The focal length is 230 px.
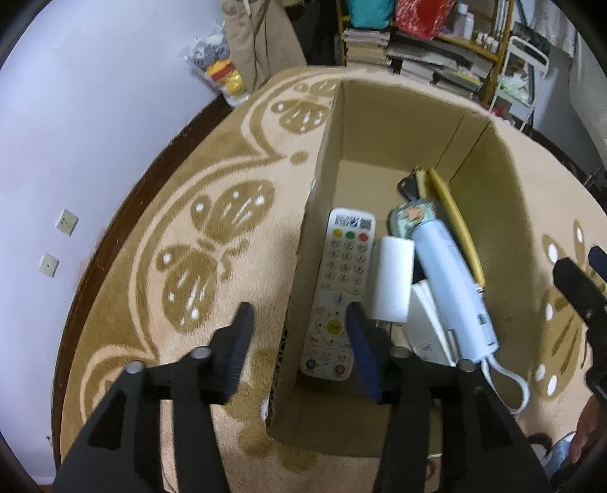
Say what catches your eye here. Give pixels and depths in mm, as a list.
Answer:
- white cylinder [393, 279]: 157 mm
- white remote control [339, 272]: 194 mm
- open cardboard box [379, 124]: 192 mm
- pale blue hair dryer [451, 281]: 133 mm
- printed case [413, 214]: 193 mm
- butterfly-patterned blanket [213, 213]: 274 mm

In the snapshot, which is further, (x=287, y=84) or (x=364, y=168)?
(x=287, y=84)

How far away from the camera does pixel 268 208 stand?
0.855 feet

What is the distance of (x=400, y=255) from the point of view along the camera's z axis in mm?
162

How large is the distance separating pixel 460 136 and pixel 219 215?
0.918 feet

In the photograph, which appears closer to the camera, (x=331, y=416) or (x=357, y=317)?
(x=357, y=317)

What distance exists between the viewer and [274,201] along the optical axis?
0.263 m

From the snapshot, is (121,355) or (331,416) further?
(121,355)

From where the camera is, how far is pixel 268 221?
0.253m

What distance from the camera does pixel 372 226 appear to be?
0.668ft

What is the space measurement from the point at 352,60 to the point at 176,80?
2.628ft

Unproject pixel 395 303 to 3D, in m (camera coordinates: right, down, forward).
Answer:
(0.066, 0.039, 0.151)

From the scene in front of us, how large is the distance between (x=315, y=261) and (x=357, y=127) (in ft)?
0.455

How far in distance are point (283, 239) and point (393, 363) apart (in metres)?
0.186

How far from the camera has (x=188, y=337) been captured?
21.6 centimetres

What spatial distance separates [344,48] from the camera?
73.6cm

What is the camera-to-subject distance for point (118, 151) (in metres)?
0.706

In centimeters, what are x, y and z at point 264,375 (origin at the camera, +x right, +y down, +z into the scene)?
(-3.3, 11.7, 19.0)
